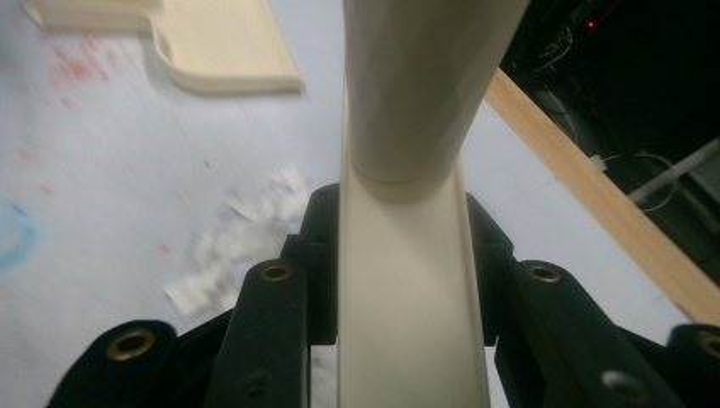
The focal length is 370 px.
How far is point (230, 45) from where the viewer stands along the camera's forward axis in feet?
1.013

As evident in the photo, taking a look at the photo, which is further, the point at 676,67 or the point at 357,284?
the point at 676,67

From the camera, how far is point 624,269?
0.290 m

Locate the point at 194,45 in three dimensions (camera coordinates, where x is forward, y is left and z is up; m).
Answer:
(0.297, 0.133, 0.128)

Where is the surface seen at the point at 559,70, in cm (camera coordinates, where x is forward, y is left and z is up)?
(166.4, -90.8, 60.4)

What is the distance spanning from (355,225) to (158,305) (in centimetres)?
14.9

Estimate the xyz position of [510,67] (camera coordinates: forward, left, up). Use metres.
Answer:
(1.616, -0.664, 0.600)

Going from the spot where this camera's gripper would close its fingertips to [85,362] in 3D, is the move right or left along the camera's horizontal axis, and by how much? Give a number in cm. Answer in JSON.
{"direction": "left", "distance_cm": 4.9}

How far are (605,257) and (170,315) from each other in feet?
1.018

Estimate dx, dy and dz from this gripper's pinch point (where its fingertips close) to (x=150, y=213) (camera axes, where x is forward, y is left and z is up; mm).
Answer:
(97, 128, 1)

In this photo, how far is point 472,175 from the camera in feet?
0.991

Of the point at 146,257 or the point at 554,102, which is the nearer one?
the point at 146,257

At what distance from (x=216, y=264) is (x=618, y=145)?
5.707 feet

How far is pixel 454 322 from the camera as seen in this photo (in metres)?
0.071

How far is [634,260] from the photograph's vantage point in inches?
11.79

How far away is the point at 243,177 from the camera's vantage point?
0.788ft

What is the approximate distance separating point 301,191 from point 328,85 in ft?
0.380

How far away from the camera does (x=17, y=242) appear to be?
0.598 feet

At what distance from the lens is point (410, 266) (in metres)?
0.077

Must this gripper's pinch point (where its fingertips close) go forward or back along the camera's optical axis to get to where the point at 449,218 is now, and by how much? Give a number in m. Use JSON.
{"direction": "back", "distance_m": 0.028}

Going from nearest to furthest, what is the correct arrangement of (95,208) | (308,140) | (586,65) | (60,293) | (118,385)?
(118,385), (60,293), (95,208), (308,140), (586,65)

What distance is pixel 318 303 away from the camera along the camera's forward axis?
0.077m

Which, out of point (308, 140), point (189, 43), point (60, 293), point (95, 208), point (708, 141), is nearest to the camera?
point (60, 293)

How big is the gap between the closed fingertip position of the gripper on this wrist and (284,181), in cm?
14.9

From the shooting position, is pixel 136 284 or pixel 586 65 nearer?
pixel 136 284

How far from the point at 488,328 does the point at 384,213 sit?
33 millimetres

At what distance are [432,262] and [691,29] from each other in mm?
1715
